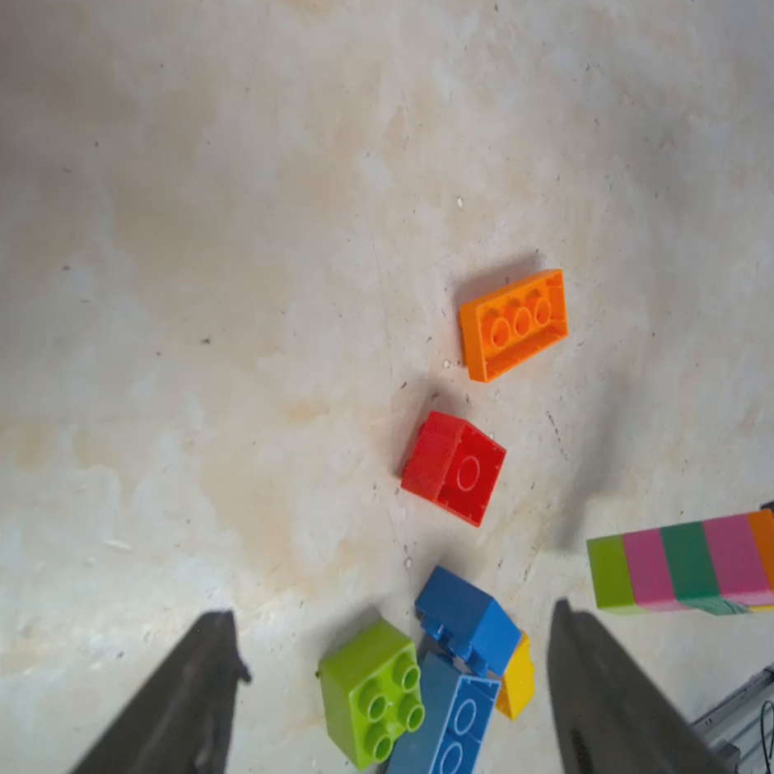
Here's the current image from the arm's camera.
<question>If you listed the objects in the order a Hebrew reader scans a line, which comes last, the orange top brick at (513, 321) or the lime square plastic brick at (370, 674)?</question>
<answer>the lime square plastic brick</answer>
<question>Which side of the orange top brick at (513, 321) is the inner side, facing the lime square plastic brick at (370, 674), in the image, left or right?</question>
<answer>left</answer>
<question>Suppose you tipped the photo onto its side so its top edge faced right. Which of the lime square plastic brick at (370, 674) or the orange top brick at (513, 321) would sit nearer the left edge?</question>
<answer>the lime square plastic brick</answer>
